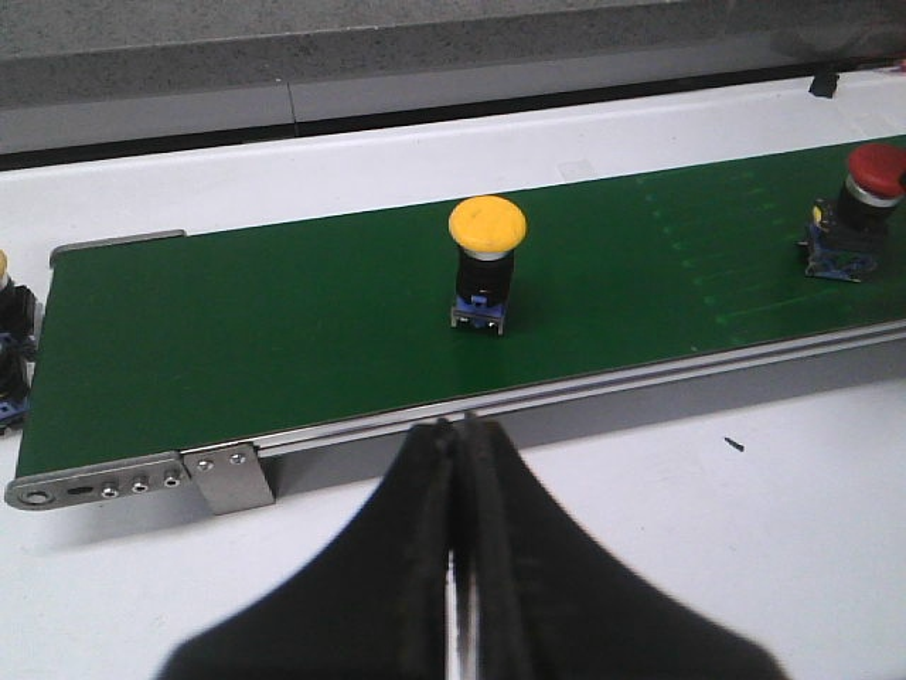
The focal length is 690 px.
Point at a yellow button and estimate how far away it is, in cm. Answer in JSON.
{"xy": [486, 223], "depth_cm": 32.9}
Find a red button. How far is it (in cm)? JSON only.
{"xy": [875, 163], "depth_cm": 36.4}
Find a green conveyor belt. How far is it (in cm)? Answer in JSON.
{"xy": [180, 343], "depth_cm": 37.6}
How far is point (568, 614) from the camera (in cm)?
6.6
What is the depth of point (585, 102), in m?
0.64
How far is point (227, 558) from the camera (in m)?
0.37
